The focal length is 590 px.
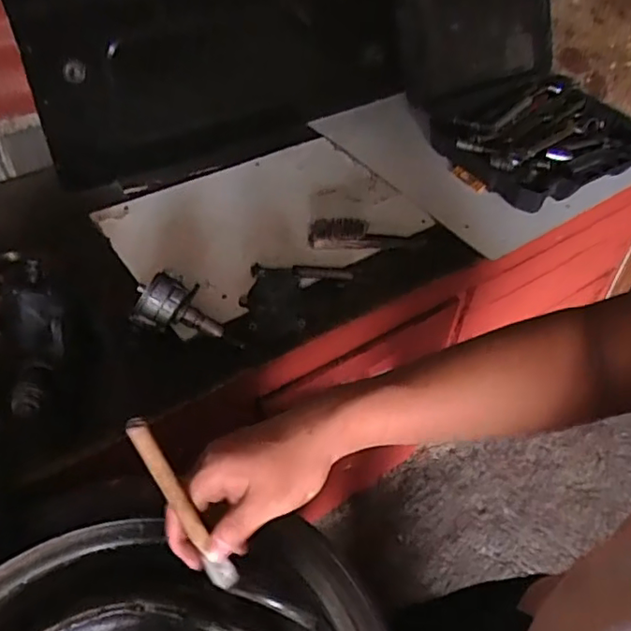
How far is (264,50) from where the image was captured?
128.6 cm

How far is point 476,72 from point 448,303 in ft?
2.18

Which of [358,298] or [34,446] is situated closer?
[34,446]

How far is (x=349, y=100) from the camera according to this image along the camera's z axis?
59.12 inches

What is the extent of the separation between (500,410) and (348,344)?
555 mm

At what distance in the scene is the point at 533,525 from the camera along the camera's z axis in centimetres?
140.1

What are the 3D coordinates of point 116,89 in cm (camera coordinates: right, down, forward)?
(-35.1, -40.2, 105.4)

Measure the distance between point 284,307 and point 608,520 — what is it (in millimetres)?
1025

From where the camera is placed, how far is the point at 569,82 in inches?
53.55

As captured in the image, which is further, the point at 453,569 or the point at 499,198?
the point at 453,569

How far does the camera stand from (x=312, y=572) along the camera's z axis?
0.66 meters

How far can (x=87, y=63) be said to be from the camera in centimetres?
97.8

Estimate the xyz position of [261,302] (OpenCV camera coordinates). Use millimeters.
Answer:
(-81, -20, 915)

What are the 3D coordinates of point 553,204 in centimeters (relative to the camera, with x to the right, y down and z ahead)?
(46.3, -21.6, 110.5)

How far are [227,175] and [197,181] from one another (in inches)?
2.37

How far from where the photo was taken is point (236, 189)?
1120 millimetres

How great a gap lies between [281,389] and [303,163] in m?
0.50

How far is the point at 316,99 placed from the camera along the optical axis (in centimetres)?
148.7

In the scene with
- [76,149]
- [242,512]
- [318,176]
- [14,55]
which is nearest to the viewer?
[242,512]

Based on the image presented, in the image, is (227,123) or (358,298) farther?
(227,123)

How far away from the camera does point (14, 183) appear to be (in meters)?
1.13

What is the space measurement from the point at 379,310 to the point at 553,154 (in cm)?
52.7

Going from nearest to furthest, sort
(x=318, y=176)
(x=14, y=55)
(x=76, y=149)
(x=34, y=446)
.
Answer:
(x=34, y=446), (x=14, y=55), (x=76, y=149), (x=318, y=176)
